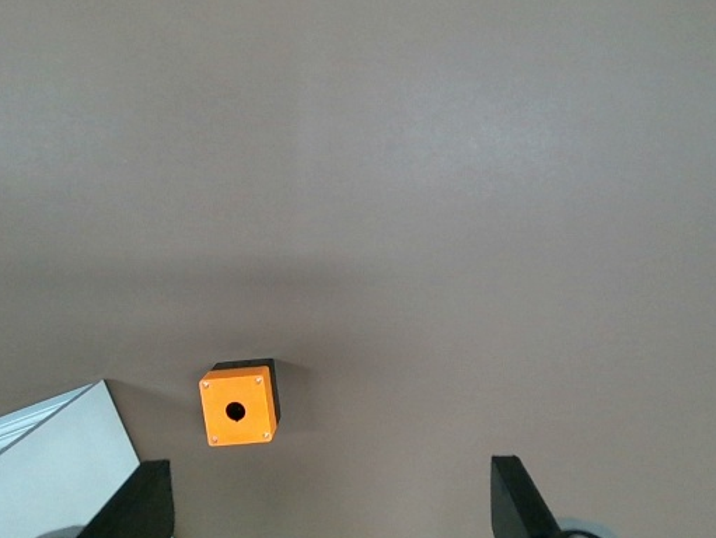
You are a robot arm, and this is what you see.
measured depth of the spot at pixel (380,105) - 60 centimetres
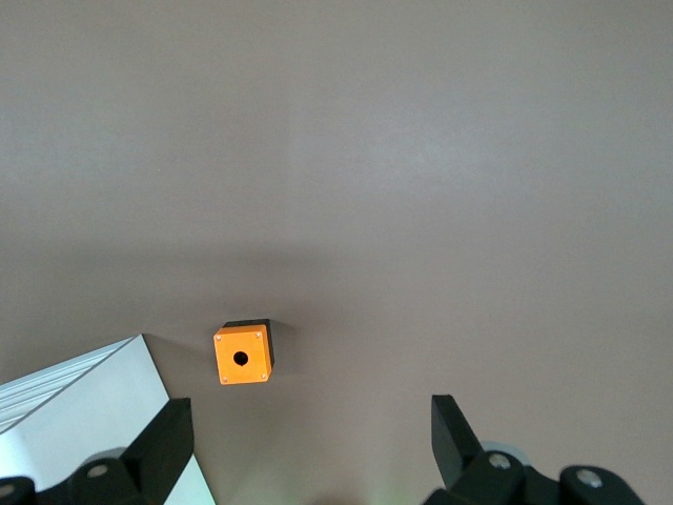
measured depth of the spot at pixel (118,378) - 55 centimetres
